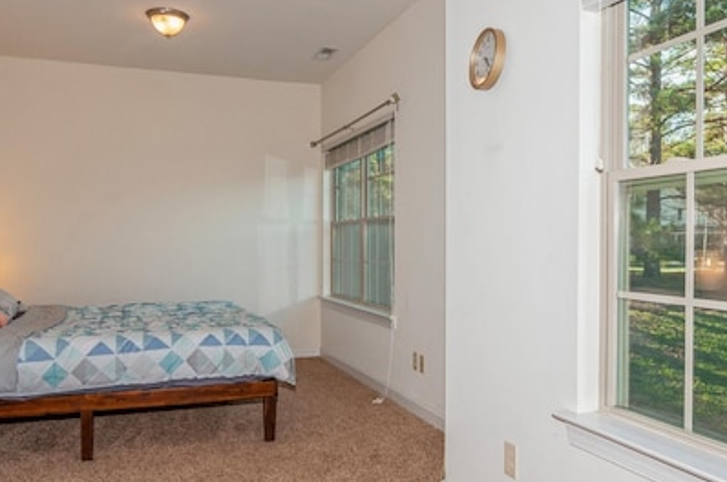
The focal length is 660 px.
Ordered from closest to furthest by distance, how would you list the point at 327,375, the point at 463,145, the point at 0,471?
the point at 463,145, the point at 0,471, the point at 327,375

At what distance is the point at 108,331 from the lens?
380cm

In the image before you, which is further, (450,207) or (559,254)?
(450,207)

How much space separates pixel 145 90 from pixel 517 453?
493 centimetres

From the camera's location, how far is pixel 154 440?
3.81 m

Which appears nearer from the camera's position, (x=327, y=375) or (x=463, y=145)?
(x=463, y=145)

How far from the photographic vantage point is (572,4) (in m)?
2.02

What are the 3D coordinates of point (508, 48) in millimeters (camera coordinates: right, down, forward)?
(526, -697, 2366)

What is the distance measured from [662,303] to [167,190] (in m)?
5.04

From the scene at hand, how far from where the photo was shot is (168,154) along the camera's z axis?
20.0ft

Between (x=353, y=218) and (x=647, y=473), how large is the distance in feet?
13.9

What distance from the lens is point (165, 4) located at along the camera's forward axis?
431cm

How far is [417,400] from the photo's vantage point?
4.31 meters

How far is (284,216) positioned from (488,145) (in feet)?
13.5

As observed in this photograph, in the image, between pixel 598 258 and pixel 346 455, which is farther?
pixel 346 455

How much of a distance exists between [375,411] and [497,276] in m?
2.22

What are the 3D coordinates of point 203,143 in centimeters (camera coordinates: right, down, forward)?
(-148, -91, 618)

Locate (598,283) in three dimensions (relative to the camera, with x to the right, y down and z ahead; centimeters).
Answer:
(71, 13, 199)

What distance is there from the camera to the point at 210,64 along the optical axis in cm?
581

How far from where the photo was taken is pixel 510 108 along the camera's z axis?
2.36 meters

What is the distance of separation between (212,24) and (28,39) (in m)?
1.53

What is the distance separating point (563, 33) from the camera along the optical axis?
2054mm

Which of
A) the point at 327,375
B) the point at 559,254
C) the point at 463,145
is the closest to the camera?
the point at 559,254
